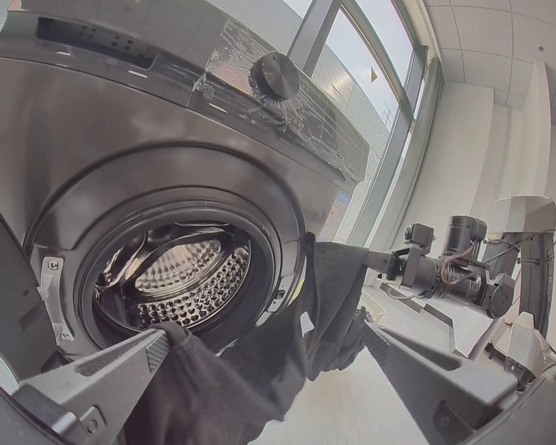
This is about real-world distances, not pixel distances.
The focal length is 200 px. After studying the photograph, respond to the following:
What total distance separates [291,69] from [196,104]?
0.420 ft

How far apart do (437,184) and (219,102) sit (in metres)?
2.384

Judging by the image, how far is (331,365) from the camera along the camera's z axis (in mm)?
614

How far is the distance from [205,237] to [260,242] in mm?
331

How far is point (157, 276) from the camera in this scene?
515 millimetres

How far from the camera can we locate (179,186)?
0.205 metres

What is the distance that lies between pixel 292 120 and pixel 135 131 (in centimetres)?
18.5

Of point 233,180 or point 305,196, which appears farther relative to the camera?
point 305,196

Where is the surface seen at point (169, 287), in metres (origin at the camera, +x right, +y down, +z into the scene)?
(-0.330, 0.199, 0.542)

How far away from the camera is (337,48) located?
3.164ft

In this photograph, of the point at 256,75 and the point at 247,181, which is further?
the point at 247,181

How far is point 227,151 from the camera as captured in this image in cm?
21.8

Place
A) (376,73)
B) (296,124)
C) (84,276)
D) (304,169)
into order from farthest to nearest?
(376,73), (304,169), (296,124), (84,276)

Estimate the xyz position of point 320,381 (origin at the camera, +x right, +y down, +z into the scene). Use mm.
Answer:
(196, 680, 715)

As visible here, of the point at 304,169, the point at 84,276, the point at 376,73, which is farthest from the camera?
the point at 376,73

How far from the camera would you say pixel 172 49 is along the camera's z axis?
0.129 meters

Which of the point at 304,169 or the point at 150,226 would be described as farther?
the point at 304,169

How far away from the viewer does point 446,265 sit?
0.745 ft

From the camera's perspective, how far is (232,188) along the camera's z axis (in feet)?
0.816

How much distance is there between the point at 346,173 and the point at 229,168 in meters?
0.242

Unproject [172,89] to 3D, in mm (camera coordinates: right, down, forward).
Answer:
(-97, -125, 152)

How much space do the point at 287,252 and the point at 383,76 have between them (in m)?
1.878

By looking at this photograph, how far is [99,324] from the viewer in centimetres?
20.6
